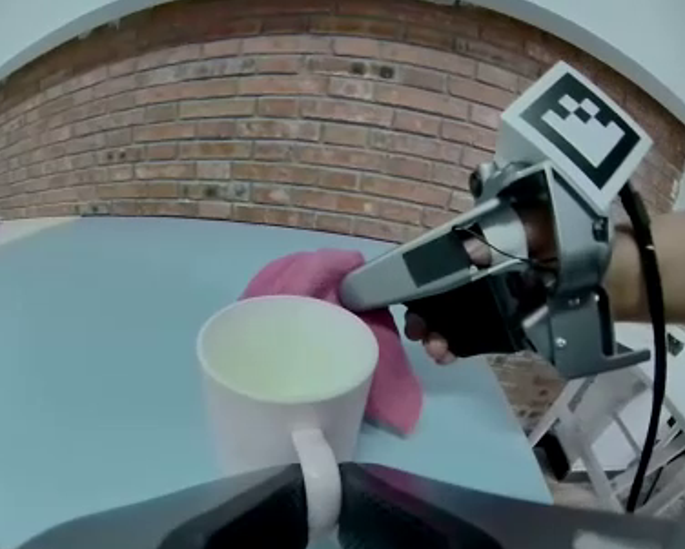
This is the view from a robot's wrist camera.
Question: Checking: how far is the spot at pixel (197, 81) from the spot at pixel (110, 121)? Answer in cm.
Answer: 34.3 centimeters

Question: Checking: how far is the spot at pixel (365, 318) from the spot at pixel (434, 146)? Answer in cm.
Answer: 66.6 centimeters

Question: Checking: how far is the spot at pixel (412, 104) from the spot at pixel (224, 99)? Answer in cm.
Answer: 48.6 centimeters

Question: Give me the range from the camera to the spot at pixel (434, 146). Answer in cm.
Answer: 68.6 centimeters

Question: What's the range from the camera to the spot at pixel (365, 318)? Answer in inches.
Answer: 6.6 inches

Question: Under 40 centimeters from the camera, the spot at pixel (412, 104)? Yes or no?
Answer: No

